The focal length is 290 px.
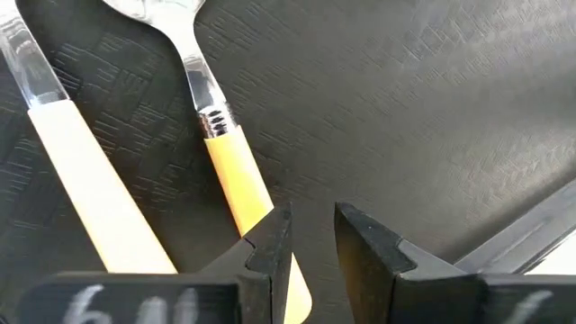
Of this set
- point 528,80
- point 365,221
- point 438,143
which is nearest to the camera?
point 365,221

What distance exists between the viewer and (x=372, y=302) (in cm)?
7.0

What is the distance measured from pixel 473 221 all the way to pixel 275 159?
0.501 ft

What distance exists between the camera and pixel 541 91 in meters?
0.193

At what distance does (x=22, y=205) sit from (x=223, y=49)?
82 mm

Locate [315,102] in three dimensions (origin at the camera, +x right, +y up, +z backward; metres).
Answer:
(0.011, 0.027, -0.124)

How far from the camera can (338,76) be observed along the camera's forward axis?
4.97 inches

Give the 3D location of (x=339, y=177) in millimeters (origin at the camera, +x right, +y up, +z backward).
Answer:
(24, -6, -139)

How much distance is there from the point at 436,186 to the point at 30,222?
18.5 cm

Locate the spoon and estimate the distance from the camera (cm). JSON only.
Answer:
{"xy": [236, 175], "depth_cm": 10.6}

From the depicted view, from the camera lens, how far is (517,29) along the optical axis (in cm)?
16.9

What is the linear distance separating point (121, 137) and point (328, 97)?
0.265 ft

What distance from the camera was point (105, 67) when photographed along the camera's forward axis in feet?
0.298

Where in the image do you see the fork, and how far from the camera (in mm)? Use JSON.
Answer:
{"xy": [82, 175], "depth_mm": 90}

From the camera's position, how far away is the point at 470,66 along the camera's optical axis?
0.522 ft

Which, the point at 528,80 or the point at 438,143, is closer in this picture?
the point at 438,143

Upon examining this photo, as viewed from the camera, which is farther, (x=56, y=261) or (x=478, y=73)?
(x=478, y=73)

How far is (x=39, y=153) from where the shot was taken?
0.289 feet

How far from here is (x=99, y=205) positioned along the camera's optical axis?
94 mm
